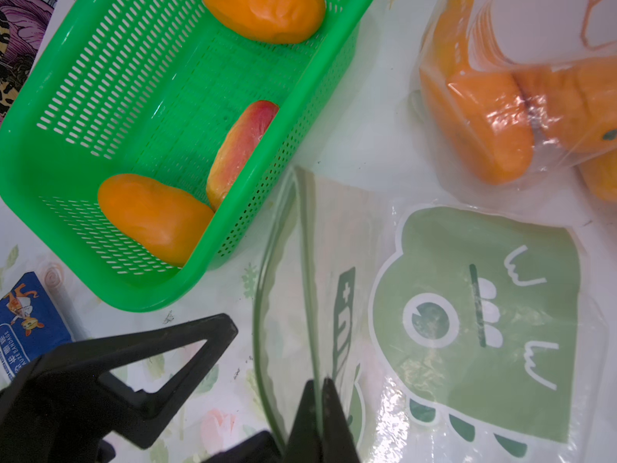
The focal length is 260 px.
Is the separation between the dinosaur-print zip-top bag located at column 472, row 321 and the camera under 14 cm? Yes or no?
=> No
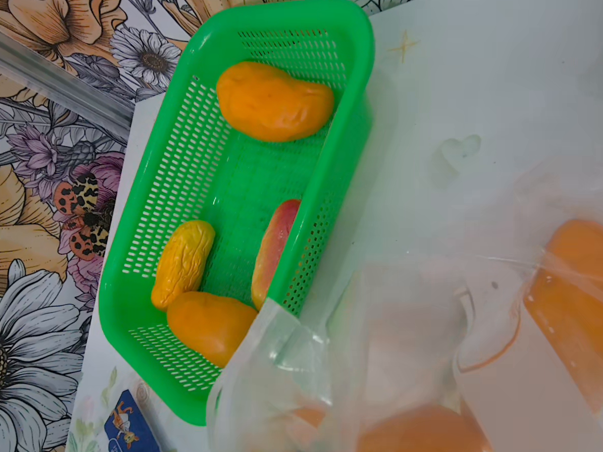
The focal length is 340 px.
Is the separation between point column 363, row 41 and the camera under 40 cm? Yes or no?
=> Yes
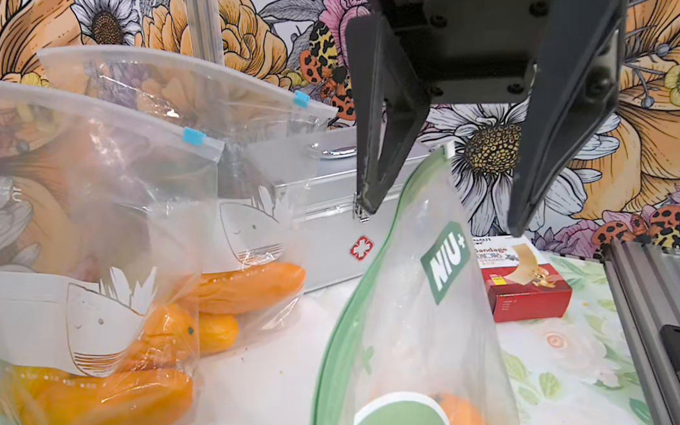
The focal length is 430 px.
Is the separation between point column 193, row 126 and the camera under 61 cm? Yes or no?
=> Yes
